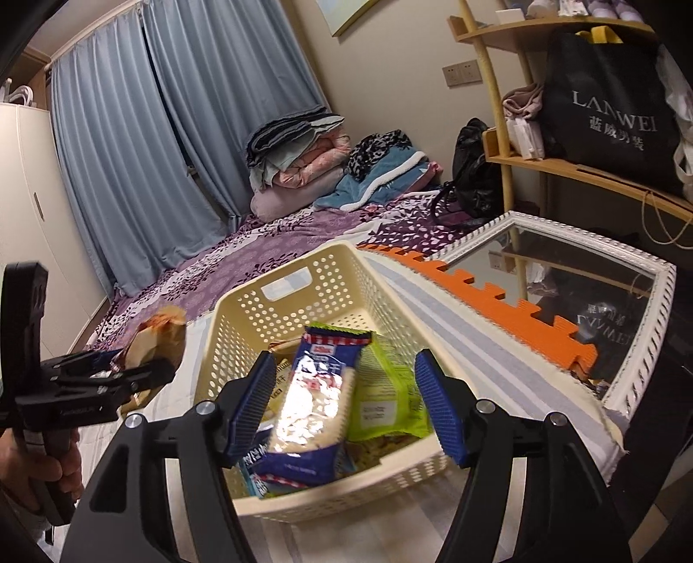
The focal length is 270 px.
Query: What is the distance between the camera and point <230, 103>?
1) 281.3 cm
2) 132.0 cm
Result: 2)
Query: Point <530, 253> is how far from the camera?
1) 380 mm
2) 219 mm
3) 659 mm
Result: 1)
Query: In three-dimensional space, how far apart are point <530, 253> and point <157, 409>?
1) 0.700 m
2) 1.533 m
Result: 1)
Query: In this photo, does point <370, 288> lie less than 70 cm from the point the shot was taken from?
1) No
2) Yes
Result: 2)
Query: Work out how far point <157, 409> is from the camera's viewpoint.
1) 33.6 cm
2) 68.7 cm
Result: 1)
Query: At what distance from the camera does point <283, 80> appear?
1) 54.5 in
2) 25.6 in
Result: 1)
